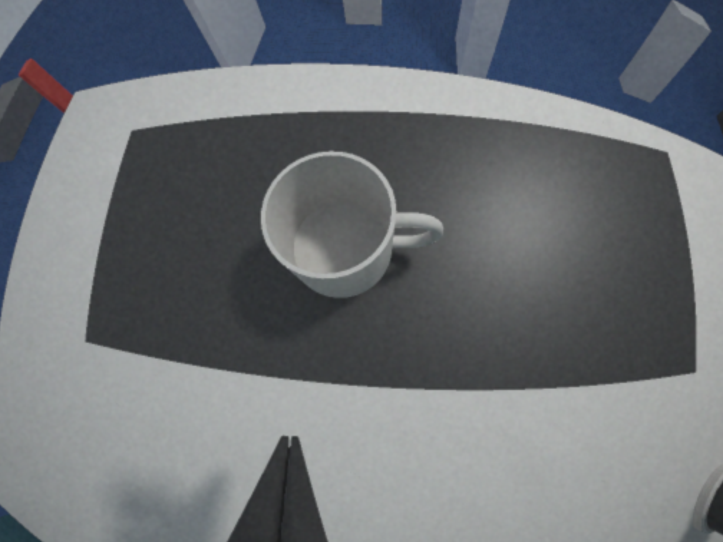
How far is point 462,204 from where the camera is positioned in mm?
314

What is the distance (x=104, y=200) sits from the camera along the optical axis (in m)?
0.338

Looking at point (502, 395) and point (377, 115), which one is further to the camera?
point (377, 115)

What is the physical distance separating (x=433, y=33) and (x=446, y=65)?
24.1cm

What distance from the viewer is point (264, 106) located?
34.9 cm

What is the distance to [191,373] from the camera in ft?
0.961

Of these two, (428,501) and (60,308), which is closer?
(428,501)

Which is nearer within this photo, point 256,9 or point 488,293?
point 488,293

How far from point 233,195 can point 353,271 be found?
0.179 metres

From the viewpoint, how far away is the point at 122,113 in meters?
0.366

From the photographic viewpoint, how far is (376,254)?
0.218m

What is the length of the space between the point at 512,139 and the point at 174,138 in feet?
1.213

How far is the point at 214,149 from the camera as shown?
340mm

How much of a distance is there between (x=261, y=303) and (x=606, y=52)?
2332 mm

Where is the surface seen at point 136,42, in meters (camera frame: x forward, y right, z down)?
(1.667, -1.444, -1.516)

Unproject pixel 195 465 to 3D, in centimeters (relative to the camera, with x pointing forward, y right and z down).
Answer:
(27.4, -15.1, 18.4)

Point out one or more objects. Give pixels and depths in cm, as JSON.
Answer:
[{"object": "mug", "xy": [337, 222], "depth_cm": 31.1}]

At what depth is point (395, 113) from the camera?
0.338 metres
